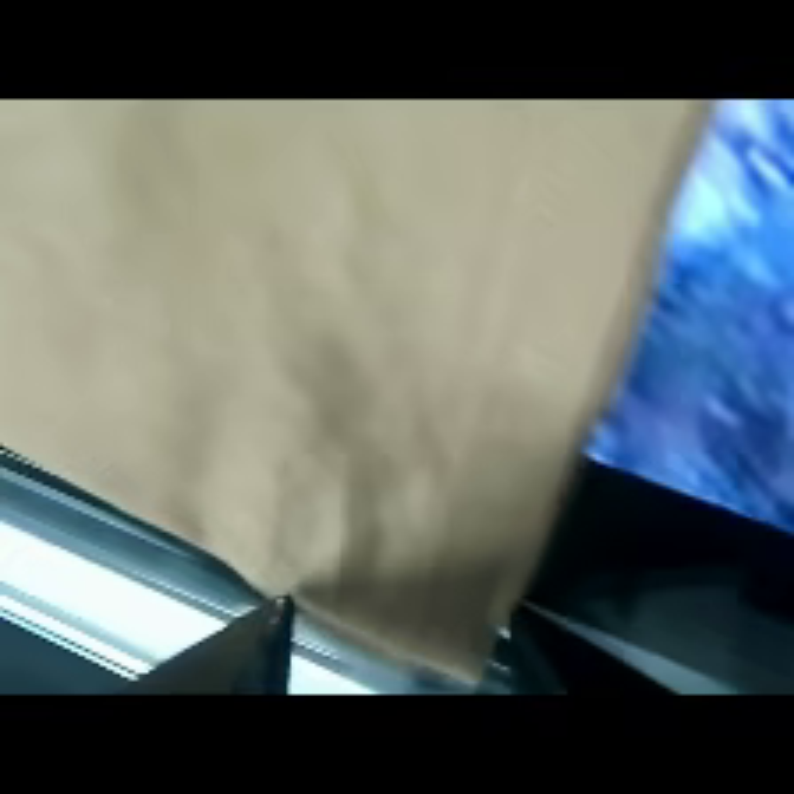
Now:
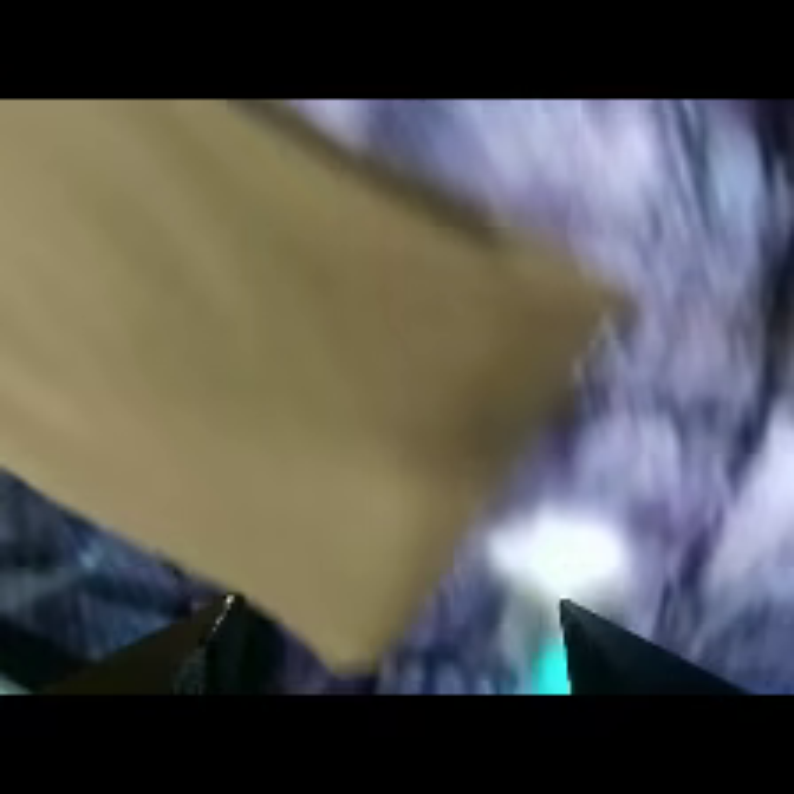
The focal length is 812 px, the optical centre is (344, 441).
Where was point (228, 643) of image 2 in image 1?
on the gripper
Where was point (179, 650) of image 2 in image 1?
on the gripper
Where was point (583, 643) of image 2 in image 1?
on the gripper
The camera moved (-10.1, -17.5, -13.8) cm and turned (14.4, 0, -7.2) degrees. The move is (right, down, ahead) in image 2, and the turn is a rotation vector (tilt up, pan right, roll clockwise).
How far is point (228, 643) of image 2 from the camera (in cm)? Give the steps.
Match in image 1: it moves with the camera, so can't triangulate
Depth ~ 18.1 cm
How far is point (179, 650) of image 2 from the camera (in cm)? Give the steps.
Match in image 1: it moves with the camera, so can't triangulate
Depth ~ 15.7 cm
